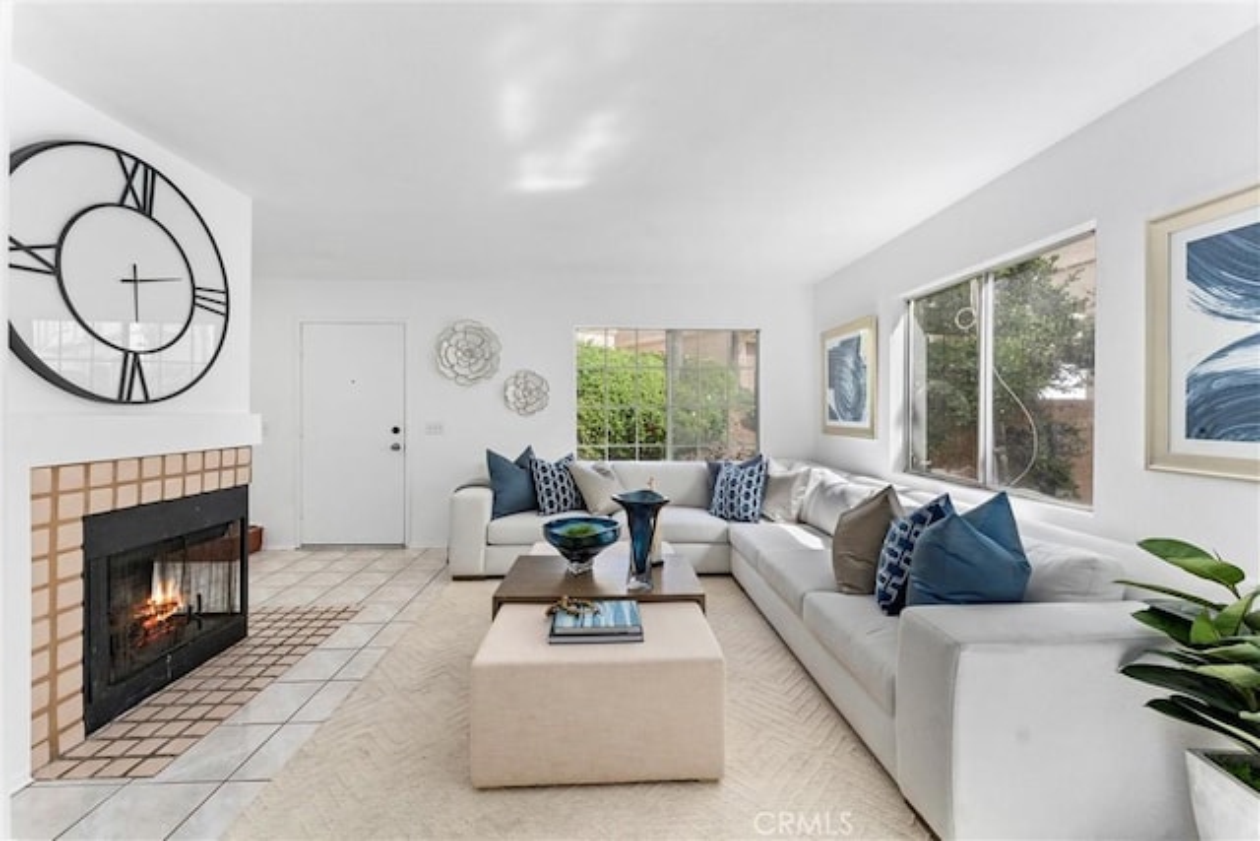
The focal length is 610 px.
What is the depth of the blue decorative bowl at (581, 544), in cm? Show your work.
Edge pixels: (543, 535), (620, 535)
Physical size ≈ 34.9 cm
Size in the image = 620 − 543 = 77 px
Depth = focal length × physical size / size in the image = 610 × 34.9 / 77 = 276.5 cm
